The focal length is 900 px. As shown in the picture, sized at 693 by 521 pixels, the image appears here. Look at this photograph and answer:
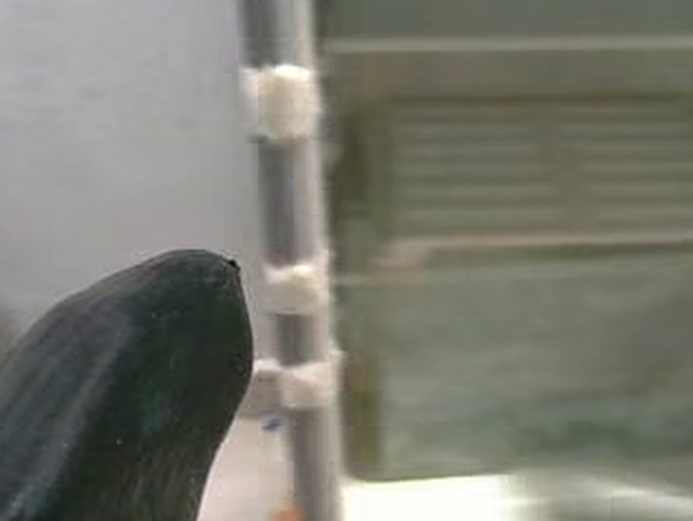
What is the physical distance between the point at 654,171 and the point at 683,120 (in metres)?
0.10

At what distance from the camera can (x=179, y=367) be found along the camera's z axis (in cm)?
8.6

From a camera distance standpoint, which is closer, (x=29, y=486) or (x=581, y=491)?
(x=29, y=486)

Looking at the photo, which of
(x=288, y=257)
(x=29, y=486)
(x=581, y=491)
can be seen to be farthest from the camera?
(x=581, y=491)

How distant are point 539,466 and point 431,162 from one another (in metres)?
0.27

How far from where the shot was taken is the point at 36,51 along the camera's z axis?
92.2 cm

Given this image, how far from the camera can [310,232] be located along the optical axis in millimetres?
508

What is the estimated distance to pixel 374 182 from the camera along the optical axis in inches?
28.40

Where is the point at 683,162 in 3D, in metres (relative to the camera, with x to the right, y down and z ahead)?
(0.286, -0.084, 0.745)

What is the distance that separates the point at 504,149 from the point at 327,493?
326 millimetres

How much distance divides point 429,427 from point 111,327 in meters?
0.65

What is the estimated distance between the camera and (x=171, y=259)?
0.10m

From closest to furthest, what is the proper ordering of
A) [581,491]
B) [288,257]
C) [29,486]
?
[29,486] < [288,257] < [581,491]

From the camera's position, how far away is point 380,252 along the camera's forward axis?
645mm

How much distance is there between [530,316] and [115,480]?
598mm

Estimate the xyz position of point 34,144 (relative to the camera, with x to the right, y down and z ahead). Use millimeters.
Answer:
(-314, -118, 970)

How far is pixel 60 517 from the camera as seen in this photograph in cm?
6.5

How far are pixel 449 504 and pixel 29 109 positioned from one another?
570 millimetres

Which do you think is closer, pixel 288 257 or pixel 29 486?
pixel 29 486

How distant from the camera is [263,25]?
451 mm

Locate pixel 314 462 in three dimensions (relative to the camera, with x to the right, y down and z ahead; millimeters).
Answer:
(-21, 135, 620)

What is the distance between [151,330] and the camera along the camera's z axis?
3.14 inches
